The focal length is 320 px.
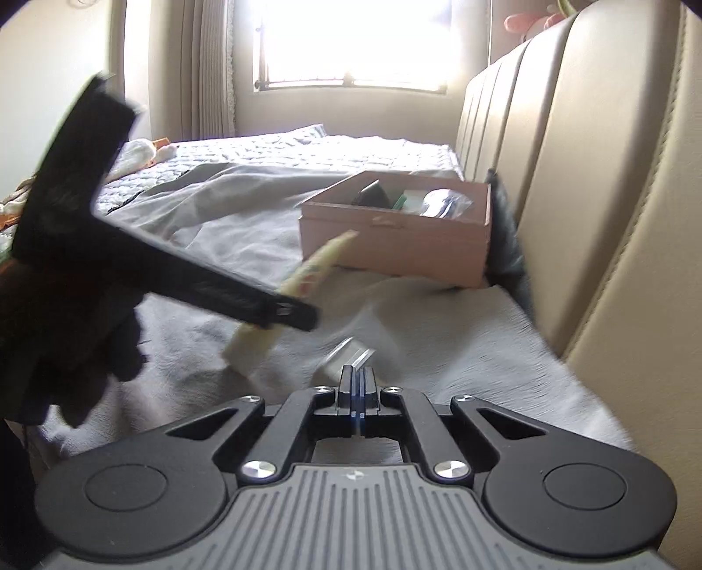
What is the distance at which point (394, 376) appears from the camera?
0.738 feet

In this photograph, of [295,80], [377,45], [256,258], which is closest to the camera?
[256,258]

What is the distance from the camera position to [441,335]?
257 mm

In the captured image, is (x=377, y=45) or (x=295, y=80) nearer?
(x=377, y=45)

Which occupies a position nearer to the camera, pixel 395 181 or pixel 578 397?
pixel 578 397

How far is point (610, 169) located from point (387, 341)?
0.654ft

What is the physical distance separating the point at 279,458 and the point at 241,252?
0.356 m

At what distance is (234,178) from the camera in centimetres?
51.6

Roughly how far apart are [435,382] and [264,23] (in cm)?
272.5

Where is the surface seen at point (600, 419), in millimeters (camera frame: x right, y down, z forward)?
(115, 59, 114)

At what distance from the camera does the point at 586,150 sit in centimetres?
16.6

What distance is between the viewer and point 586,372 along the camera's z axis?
0.144 meters

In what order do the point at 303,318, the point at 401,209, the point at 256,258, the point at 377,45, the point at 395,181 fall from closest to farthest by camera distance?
the point at 303,318 → the point at 256,258 → the point at 401,209 → the point at 395,181 → the point at 377,45

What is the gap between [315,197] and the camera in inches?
14.30

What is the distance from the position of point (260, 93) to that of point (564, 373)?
8.475 ft

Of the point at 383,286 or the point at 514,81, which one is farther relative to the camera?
the point at 514,81

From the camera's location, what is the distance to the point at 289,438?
6.7cm

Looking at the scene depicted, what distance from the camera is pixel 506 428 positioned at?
72 mm

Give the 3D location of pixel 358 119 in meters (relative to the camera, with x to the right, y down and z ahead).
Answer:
(0.023, -1.220, 2.055)

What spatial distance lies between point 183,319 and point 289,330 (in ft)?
0.321

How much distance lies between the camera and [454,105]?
184.5 centimetres

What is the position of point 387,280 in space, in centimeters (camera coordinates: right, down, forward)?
(3.1, -1.3, 31.1)

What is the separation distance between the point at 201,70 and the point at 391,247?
2.571 meters
